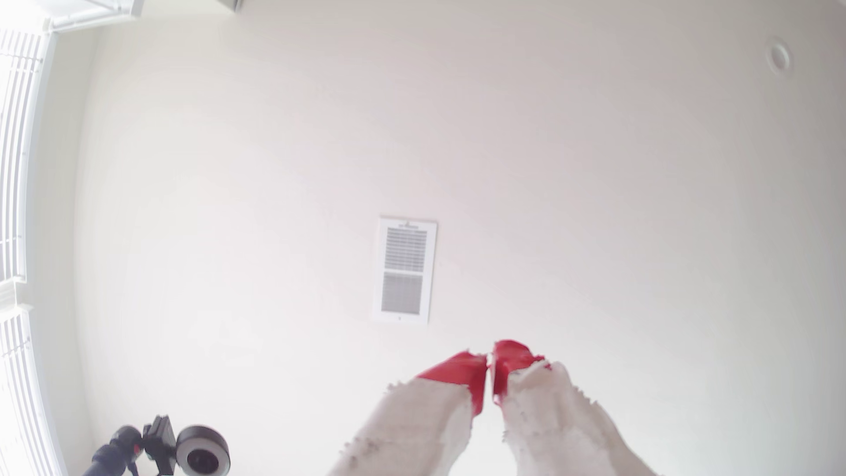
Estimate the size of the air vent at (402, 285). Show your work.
Physical size ≈ 20.2 cm
Opposite edges: (399, 322), (408, 220)
Size in pixels = √((408 - 399)² + (322 - 220)²) = 102 px
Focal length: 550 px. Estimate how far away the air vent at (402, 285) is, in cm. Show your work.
Depth = focal length × physical size / size in pixels = 550 × 20.2 / 102 = 108.9 cm
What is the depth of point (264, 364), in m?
1.086
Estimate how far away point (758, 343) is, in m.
1.062
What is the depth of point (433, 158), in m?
1.009
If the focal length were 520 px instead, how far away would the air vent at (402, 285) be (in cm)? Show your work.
Depth = focal length × physical size / size in pixels = 520 × 20.2 / 102 = 103.0 cm
